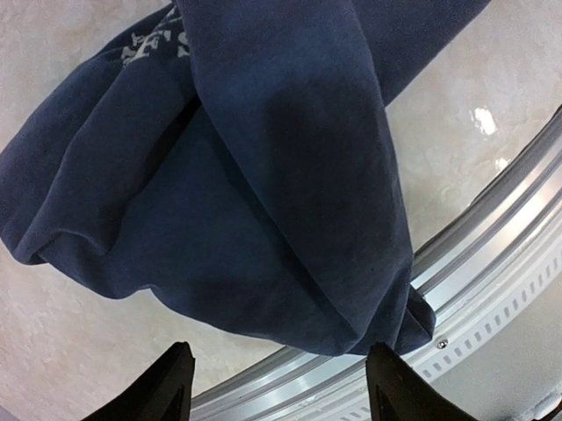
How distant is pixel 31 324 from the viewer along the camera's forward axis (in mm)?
183

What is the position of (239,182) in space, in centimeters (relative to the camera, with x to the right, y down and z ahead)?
(-1.5, -0.9, 11.0)

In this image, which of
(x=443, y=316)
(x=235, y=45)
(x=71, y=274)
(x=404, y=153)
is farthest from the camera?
(x=443, y=316)

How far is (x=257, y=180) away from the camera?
0.340ft

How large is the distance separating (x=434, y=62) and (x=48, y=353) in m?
0.368

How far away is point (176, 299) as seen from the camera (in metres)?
0.123

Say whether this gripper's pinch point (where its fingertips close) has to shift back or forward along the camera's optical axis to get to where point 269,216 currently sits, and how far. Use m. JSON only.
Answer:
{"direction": "forward", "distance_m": 0.024}

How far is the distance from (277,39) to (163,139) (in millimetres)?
51

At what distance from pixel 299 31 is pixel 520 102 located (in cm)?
16.1

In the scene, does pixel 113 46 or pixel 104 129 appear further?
pixel 113 46

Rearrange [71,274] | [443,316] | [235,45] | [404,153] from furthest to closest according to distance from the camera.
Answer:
[443,316] → [404,153] → [71,274] → [235,45]

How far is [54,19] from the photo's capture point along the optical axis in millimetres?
112

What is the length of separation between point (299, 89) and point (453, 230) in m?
0.141

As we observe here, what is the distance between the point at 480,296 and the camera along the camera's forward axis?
7.32 inches

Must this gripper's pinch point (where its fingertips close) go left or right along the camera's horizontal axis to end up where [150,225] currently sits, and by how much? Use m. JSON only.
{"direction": "left", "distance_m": 0.049}

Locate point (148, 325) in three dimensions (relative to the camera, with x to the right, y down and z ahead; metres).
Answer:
(-0.089, 0.082, 0.181)

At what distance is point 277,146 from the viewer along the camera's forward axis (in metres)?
0.095

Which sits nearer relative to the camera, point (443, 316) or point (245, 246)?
point (245, 246)

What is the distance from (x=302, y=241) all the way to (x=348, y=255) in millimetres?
20

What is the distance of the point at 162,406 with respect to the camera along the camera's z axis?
0.216 ft

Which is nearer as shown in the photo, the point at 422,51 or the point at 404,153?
the point at 422,51

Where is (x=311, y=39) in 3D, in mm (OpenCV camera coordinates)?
(10, -50, 79)

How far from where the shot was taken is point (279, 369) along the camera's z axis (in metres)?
0.198

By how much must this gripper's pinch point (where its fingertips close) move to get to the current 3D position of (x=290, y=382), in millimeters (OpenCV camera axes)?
(8, 84, 112)

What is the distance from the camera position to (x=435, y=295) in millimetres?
182

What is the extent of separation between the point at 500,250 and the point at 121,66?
9.91 inches

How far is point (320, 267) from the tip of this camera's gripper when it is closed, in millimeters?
43
